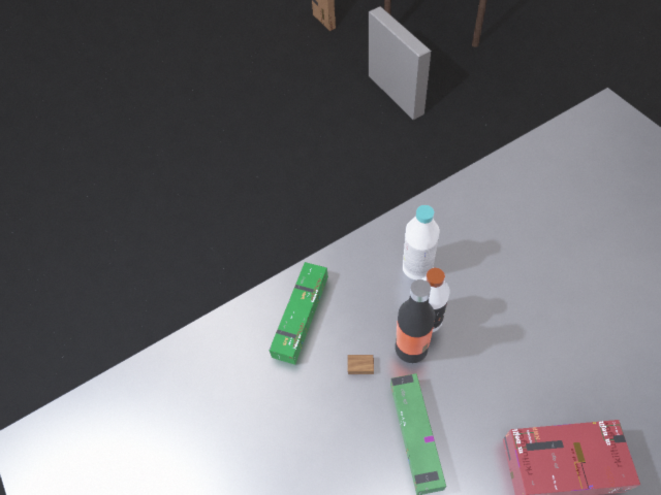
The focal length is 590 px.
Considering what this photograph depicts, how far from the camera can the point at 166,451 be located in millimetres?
995

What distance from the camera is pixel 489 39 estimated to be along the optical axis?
8.250ft

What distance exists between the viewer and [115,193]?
2181 mm

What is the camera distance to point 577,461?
887 mm

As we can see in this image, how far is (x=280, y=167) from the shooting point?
7.223 ft

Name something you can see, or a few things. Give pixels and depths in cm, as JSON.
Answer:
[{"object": "box", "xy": [570, 459], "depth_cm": 89.0}, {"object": "bottle", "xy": [420, 243], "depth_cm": 103.2}, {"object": "block", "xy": [360, 364], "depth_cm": 103.8}]

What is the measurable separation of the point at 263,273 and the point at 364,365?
0.97 metres

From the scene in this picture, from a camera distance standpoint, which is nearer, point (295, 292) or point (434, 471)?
point (434, 471)

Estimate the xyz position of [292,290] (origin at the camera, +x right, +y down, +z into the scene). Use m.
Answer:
(-0.074, 0.084, 1.146)

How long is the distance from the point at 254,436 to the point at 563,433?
501 mm

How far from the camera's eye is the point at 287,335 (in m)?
1.05

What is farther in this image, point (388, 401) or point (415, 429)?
point (388, 401)

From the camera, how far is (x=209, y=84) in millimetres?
2467

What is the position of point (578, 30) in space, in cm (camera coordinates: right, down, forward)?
(106.6, -93.3, 251.3)

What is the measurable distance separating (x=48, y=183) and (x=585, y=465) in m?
2.06

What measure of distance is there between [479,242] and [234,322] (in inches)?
20.08

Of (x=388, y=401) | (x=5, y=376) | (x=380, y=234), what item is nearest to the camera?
(x=388, y=401)

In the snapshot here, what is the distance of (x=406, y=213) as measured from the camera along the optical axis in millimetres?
1227
